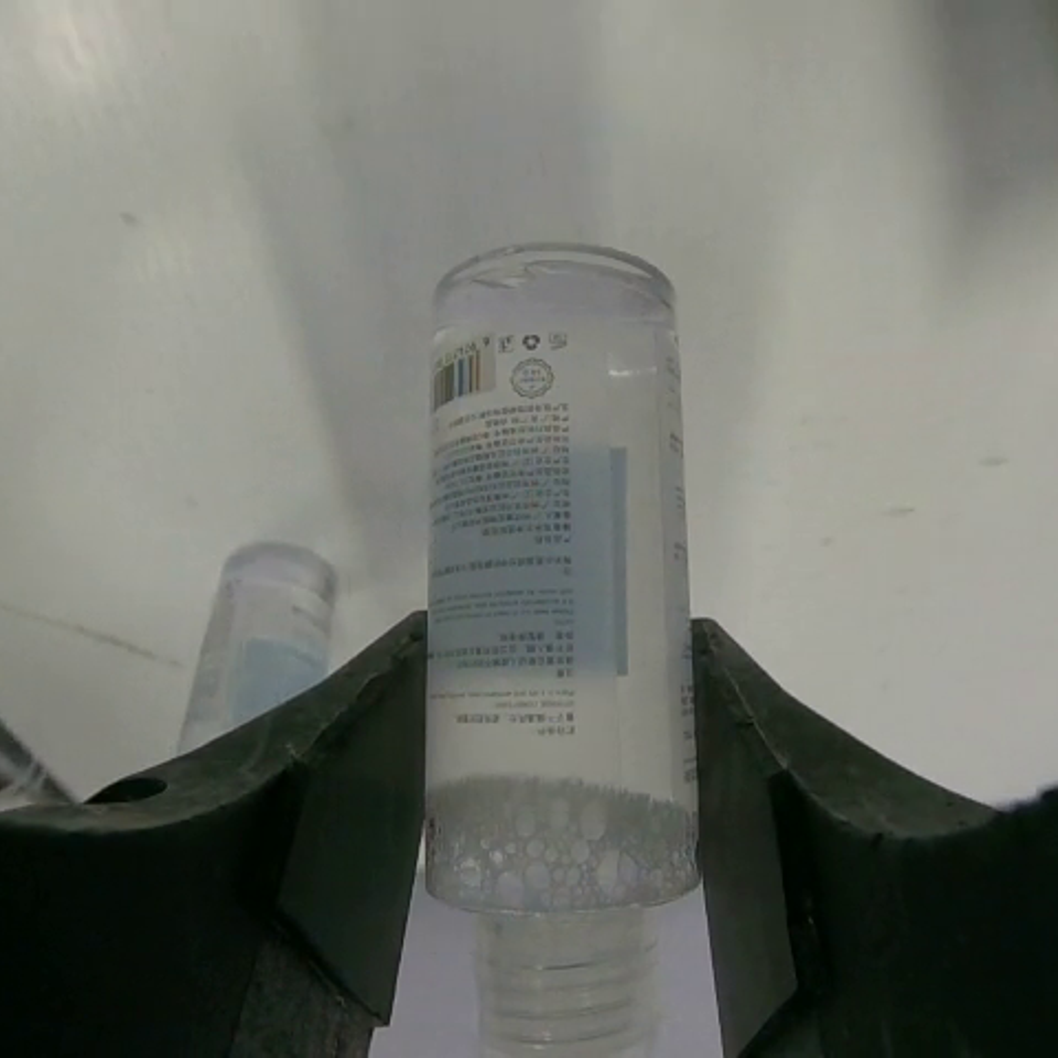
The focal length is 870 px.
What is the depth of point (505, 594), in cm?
11.6
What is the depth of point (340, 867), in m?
0.090
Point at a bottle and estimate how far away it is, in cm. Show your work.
Location: (545, 483)
Edge pixels: (428, 651), (691, 651)
Span in the image = 691 - 428 = 263 px
Actual span ≈ 3.7 cm
Depth = focal length × actual span / span in the image = 870 × 3.7 / 263 = 12.2 cm
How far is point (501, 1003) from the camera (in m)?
0.114
